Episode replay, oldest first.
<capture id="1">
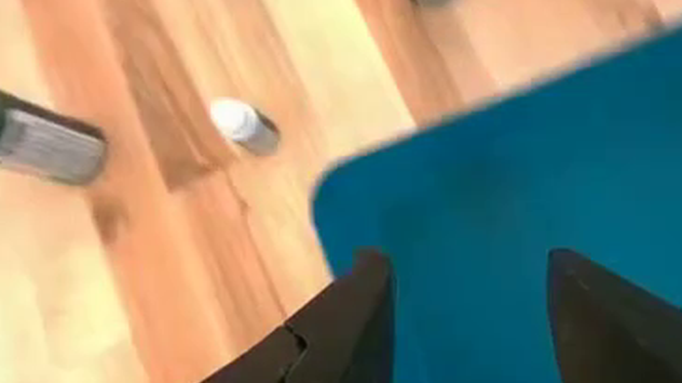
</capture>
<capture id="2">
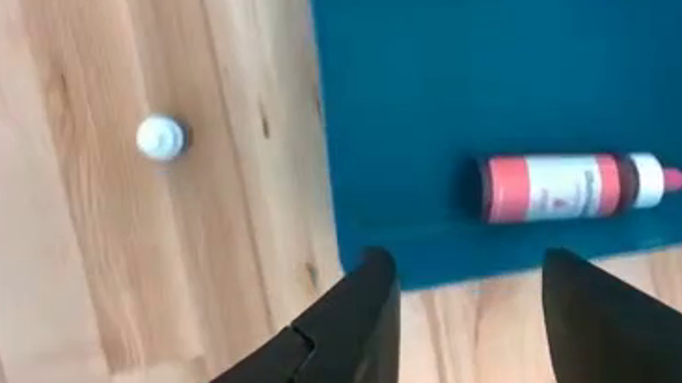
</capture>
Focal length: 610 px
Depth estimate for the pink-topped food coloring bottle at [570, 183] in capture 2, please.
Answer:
27.7 cm
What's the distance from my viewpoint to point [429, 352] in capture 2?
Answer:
32.0 cm
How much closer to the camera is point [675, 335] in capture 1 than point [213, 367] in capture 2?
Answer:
24.3 cm
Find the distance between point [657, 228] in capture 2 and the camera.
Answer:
26.6 cm
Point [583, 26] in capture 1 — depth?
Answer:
28.5 cm
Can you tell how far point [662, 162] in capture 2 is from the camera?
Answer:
31.5 cm
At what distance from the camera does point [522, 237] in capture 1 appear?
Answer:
27.9 cm
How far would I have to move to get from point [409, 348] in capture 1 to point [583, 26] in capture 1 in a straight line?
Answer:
17.9 cm
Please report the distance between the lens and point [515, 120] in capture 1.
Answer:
24.8 cm
